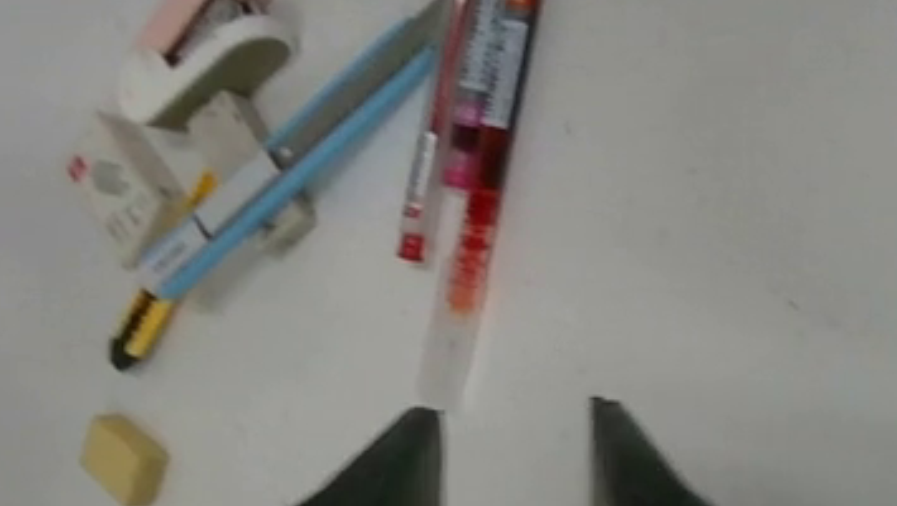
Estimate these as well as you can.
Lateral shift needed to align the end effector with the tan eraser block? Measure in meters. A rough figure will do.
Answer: 0.15 m left.
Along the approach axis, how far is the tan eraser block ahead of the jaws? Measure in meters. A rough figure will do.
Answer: Roughly 0.11 m.
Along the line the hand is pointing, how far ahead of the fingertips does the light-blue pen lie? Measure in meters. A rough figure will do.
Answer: Roughly 0.15 m.
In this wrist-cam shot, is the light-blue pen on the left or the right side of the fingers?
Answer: Left.
